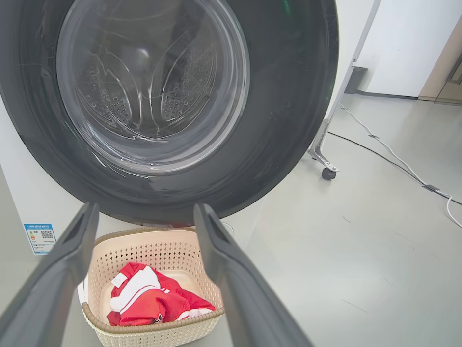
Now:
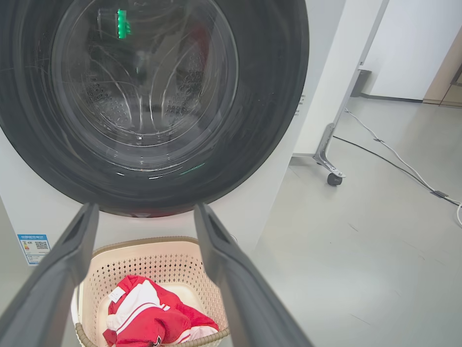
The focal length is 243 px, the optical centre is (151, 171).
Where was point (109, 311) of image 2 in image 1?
[112, 295]
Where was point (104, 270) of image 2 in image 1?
[107, 257]
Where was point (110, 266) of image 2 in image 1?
[113, 254]
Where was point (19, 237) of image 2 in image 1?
[25, 226]
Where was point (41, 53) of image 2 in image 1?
[49, 51]
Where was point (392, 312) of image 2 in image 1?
[381, 298]
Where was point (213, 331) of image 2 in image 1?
[210, 311]
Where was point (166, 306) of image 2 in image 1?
[166, 290]
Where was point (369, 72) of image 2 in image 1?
[366, 70]
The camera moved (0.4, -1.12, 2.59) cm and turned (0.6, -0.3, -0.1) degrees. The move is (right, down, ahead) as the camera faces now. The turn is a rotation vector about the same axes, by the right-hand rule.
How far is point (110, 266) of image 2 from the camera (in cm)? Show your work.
Match in image 1: (113, 254)
Lens distortion: small
Without the rotation = (113, 254) rotated by (-0.6, 0.3, 0.1) degrees = (114, 257)
Parallax in y = 257 − 266 = -9 px, too small to triangulate
Depth ≈ 52.6 cm
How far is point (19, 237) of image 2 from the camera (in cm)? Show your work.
Match in image 1: (25, 226)
Lens distortion: small
Without the rotation = (25, 226) rotated by (-0.6, 0.3, 0.1) degrees = (26, 228)
Parallax in y = 228 − 237 = -9 px, too small to triangulate
Depth ≈ 54.8 cm
